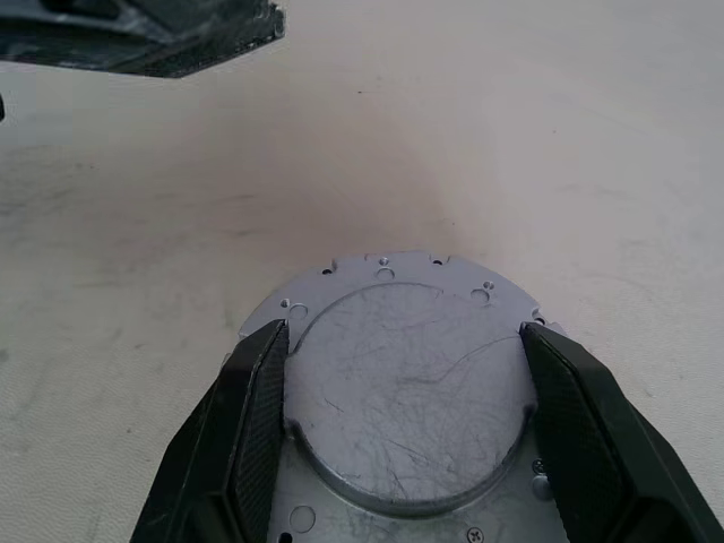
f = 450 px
pixel 123,260 compared to pixel 494,508, nearer - Pixel 494,508
Euclidean pixel 494,508–pixel 492,395 - 2 cm
range to the lid at 411,389 - 9 cm
pixel 476,361 depth from viewpoint - 10 cm
pixel 492,395 observed depth - 9 cm
true distance pixel 436,210 to the lid at 411,389 - 11 cm
